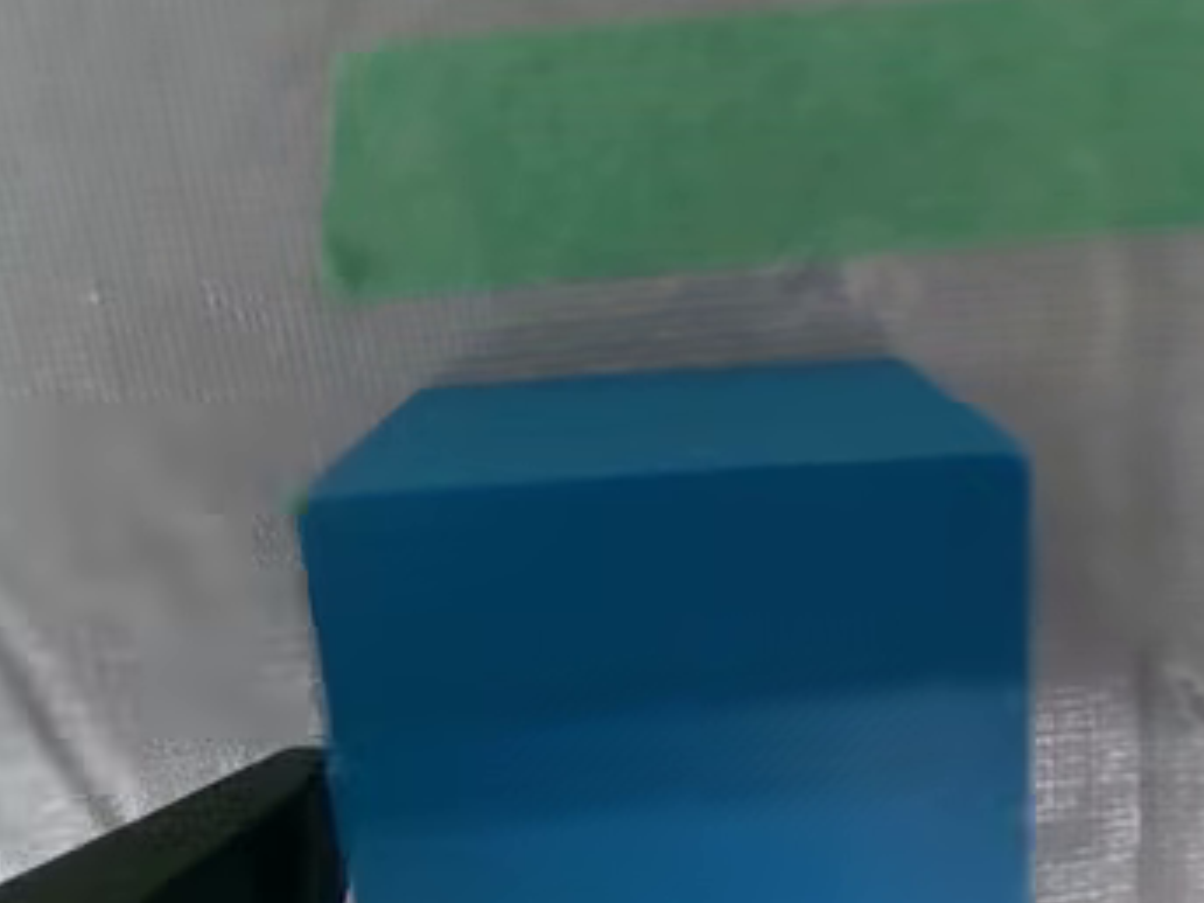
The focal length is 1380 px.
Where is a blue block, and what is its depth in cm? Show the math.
Position in the image: (673, 638)
Edge pixels: (355, 887), (1027, 887)
Apparent size = 1027 - 355 = 672 px
True size: about 3.9 cm
Distance from the camera = focal length * true size / apparent size = 1380 * 3.9 / 672 = 8.0 cm
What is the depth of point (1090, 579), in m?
0.116
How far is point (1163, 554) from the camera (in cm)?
11.6
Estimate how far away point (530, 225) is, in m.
0.105
